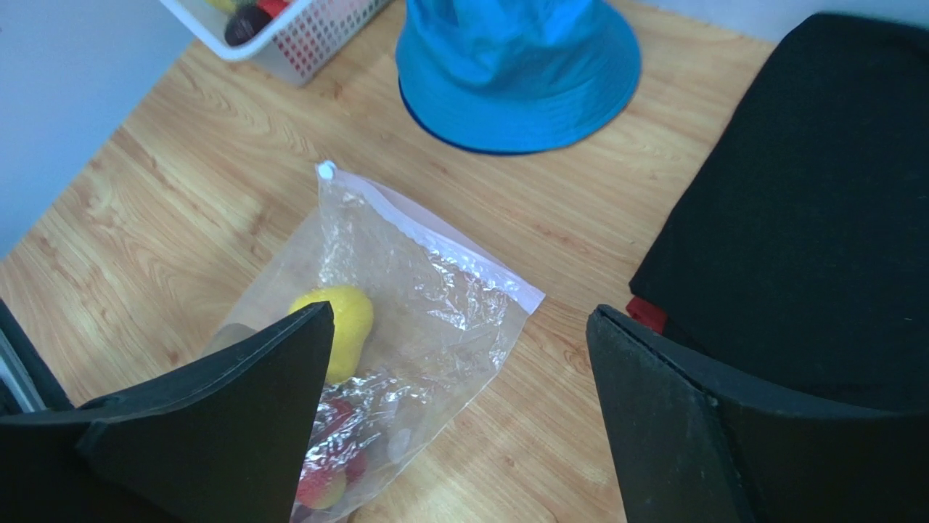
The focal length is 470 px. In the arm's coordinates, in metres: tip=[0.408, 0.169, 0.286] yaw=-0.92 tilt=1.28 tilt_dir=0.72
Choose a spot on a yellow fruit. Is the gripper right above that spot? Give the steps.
Yellow fruit: pixel (353, 309)
Where the gripper would land: (538, 399)
Offset right in the picture ≈ -0.147 m
Offset up in the picture ≈ 0.073 m
Picture right, in the arm's axes = (cos(yaw), sin(yaw)) = (cos(-0.92), sin(-0.92)) = (0.606, -0.796)
Picture up, in the arm's axes = (-sin(yaw), cos(yaw)) = (0.796, 0.606)
Move = offset right · picture right + offset up · picture up = -0.147 · (0.606, -0.796) + 0.073 · (0.796, 0.606) = (-0.031, 0.161) m
New position = tip + move = (0.408, 0.169) + (-0.031, 0.161) = (0.377, 0.330) m
Length of the move = √((-0.031)² + 0.161²) = 0.164 m
Lined up (within 0.02 m)? 0.164 ≥ 0.02, so no
